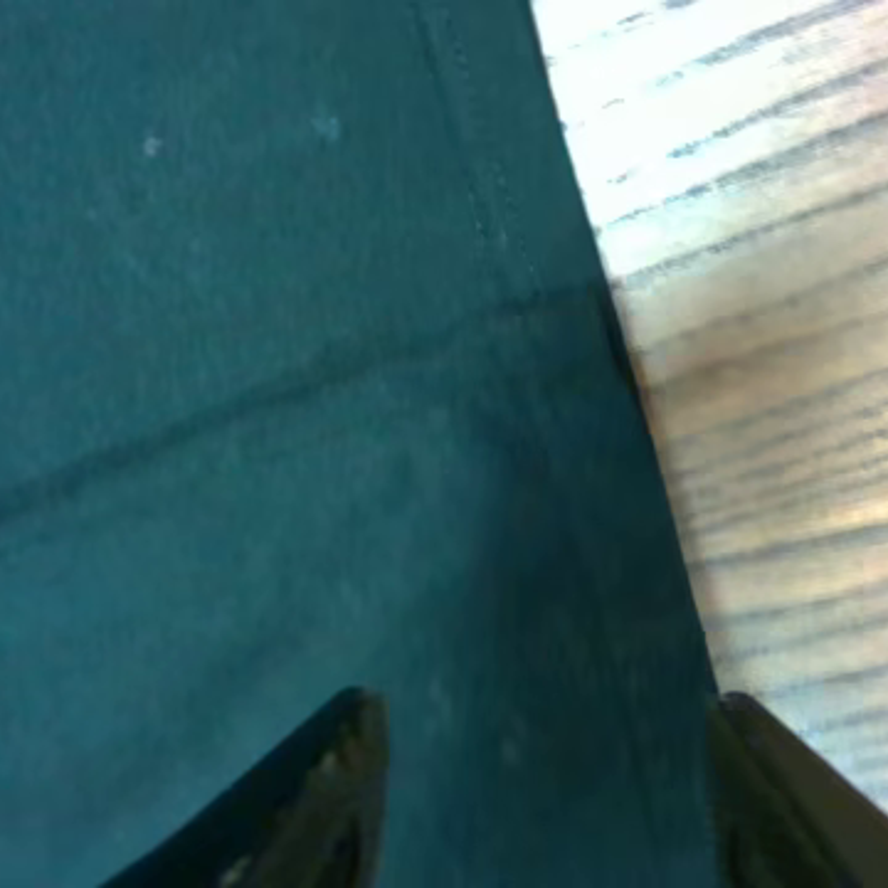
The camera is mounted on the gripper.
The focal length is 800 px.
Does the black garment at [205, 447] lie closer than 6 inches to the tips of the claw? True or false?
true
